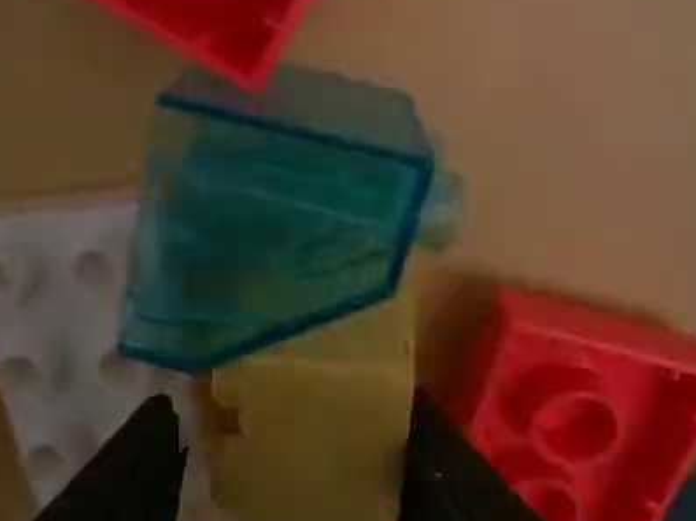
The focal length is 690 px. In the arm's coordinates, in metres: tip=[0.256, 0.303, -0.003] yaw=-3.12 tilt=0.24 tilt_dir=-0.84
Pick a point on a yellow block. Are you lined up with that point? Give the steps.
Yellow block: at (314, 478)
Where the gripper would land: (284, 427)
Offset right in the image ≈ 0.006 m
Offset up in the image ≈ 0.002 m
Image right, in the arm's axes = (cos(yaw), sin(yaw)) = (cos(-3.12), sin(-3.12)) = (-1.000, -0.022)
Image up, in the arm's axes = (-sin(yaw), cos(yaw)) = (0.022, -1.000)
Move = offset right × image right + offset up × image up = 0.006 × (-1.000, -0.022) + 0.002 × (0.022, -1.000) = (-0.006, -0.002) m
Goal = tip + move = (0.256, 0.303) + (-0.006, -0.002) = (0.250, 0.301) m
Length of the move = √((-0.006)² + (-0.002)²) = 0.006 m
Lined up (within 0.02 m)? 0.006 < 0.02, so yes
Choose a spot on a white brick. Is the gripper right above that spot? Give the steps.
White brick: at (41, 313)
Where the gripper would land: (284, 427)
Offset right in the image ≈ -0.042 m
Offset up in the image ≈ 0.008 m
Image right, in the arm's axes = (cos(yaw), sin(yaw)) = (cos(-3.12), sin(-3.12)) = (-1.000, -0.022)
Image up, in the arm's axes = (-sin(yaw), cos(yaw)) = (0.022, -1.000)
Move = offset right × image right + offset up × image up = -0.042 × (-1.000, -0.022) + 0.008 × (0.022, -1.000) = (0.042, -0.007) m
Goal = tip + move = (0.256, 0.303) + (0.042, -0.007) = (0.298, 0.296) m
Length of the move = √(0.042² + (-0.007)²) = 0.043 m
Lined up (within 0.02 m)? 0.043 ≥ 0.02, so no
